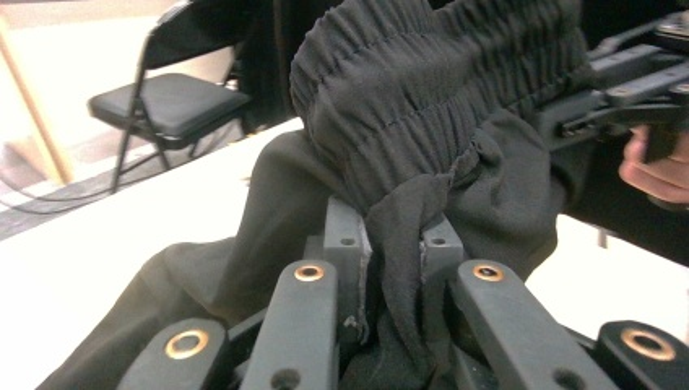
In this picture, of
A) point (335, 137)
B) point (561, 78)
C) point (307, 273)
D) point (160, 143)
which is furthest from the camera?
point (160, 143)

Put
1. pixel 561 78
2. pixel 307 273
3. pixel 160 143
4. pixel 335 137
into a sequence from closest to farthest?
pixel 307 273 < pixel 335 137 < pixel 561 78 < pixel 160 143

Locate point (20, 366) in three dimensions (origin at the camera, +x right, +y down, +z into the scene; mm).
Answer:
(-254, 134, 276)

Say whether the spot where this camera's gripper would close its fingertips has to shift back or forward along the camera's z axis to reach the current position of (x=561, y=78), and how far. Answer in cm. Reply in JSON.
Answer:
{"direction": "forward", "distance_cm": 4.8}

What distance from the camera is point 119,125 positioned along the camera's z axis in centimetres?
107.2

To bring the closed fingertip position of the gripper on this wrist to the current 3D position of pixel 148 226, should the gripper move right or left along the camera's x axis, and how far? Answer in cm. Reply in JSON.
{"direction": "left", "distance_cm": 23.6}

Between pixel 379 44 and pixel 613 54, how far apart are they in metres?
0.180

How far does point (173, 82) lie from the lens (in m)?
1.294

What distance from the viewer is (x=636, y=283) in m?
0.418

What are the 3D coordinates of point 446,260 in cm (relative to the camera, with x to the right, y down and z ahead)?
(2.3, 1.5, 8.1)

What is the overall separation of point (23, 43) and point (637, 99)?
1557 mm

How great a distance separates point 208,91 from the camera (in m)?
1.266

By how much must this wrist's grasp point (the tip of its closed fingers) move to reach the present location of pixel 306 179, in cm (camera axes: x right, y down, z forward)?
(-2.3, -1.3, 0.6)

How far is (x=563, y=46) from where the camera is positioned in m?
0.153

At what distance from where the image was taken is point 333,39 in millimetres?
100

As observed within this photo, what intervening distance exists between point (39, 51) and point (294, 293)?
1554 mm

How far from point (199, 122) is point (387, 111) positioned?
3.777 feet

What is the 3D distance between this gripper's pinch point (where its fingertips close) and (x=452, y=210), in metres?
0.025

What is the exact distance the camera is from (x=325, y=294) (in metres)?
0.066

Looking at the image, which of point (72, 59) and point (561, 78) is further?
point (72, 59)

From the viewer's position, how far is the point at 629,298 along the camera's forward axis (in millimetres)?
400

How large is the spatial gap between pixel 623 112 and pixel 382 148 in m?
0.138

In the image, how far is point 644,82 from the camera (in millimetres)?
169

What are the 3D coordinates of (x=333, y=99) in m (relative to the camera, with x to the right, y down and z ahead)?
(-0.003, -0.026, 0.096)

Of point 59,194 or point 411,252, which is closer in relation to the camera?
point 411,252

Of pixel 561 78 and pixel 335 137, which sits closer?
pixel 335 137

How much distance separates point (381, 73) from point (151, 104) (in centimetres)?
123.9
